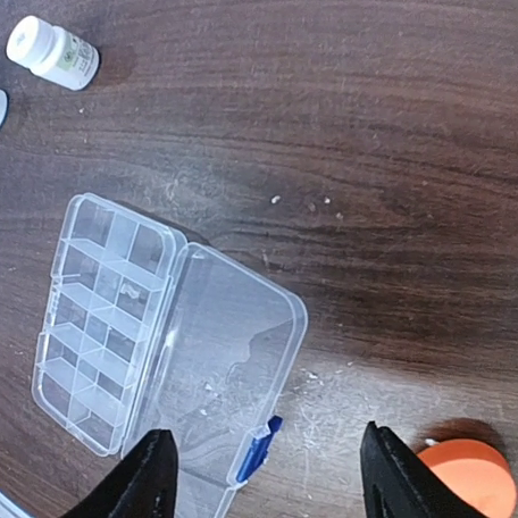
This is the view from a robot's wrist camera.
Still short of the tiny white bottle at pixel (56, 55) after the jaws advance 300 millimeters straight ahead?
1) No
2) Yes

1

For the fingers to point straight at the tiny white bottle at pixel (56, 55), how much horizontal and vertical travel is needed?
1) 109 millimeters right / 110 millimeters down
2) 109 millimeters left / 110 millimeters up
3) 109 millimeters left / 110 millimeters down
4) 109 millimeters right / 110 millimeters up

2

